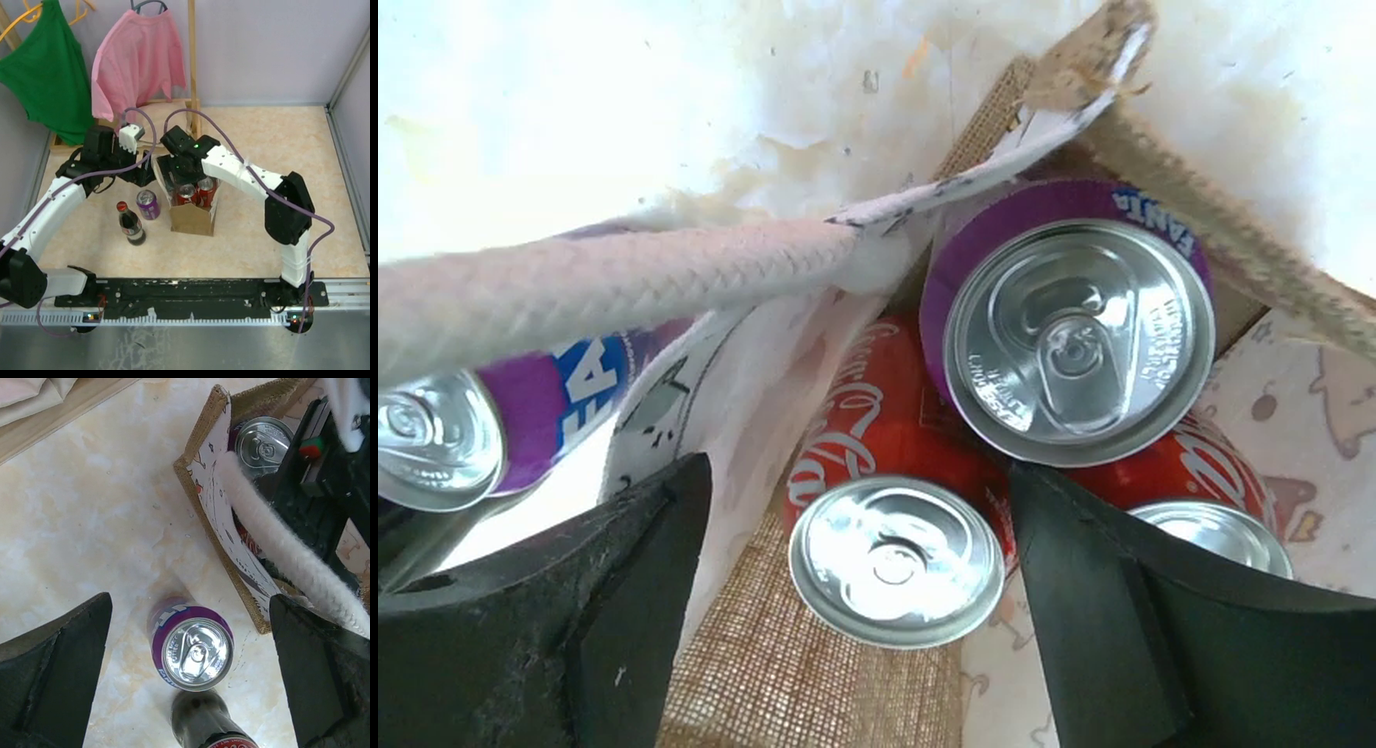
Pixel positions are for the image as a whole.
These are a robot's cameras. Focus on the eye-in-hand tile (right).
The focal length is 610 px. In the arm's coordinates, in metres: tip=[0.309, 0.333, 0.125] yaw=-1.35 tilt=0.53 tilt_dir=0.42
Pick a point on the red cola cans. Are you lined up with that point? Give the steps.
Red cola cans: at (901, 558)
Going straight down, the gripper lands at: (861, 461)
Error right in the image ≈ 0.011 m
Error up in the image ≈ -0.020 m
Image right, in the arm's axes = (cos(yaw), sin(yaw)) = (cos(-1.35), sin(-1.35)) = (0.219, -0.976)
Image up, in the arm's axes = (-sin(yaw), cos(yaw)) = (0.976, 0.219)
Move = error right × image right + error up × image up = 0.011 × (0.219, -0.976) + (-0.020) × (0.976, 0.219) = (-0.017, -0.015) m
New position = tip + move = (0.309, 0.333) + (-0.017, -0.015) = (0.292, 0.318) m
Distance to move = √((-0.017)² + (-0.015)²) = 0.023 m
Lined up (within 0.02 m)? 0.023 ≥ 0.02, so no
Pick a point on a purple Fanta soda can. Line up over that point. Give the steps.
Purple Fanta soda can: at (1074, 320)
Going straight down, the gripper lands at: (861, 461)
Error right in the image ≈ 0.044 m
Error up in the image ≈ 0.039 m
Image right, in the arm's axes = (cos(yaw), sin(yaw)) = (cos(-1.35), sin(-1.35)) = (0.219, -0.976)
Image up, in the arm's axes = (-sin(yaw), cos(yaw)) = (0.976, 0.219)
Move = error right × image right + error up × image up = 0.044 × (0.219, -0.976) + 0.039 × (0.976, 0.219) = (0.048, -0.034) m
New position = tip + move = (0.309, 0.333) + (0.048, -0.034) = (0.357, 0.299) m
Distance to move = √(0.048² + (-0.034)²) = 0.059 m
Lined up before the move (within 0.02 m)? 0.059 ≥ 0.02, so no
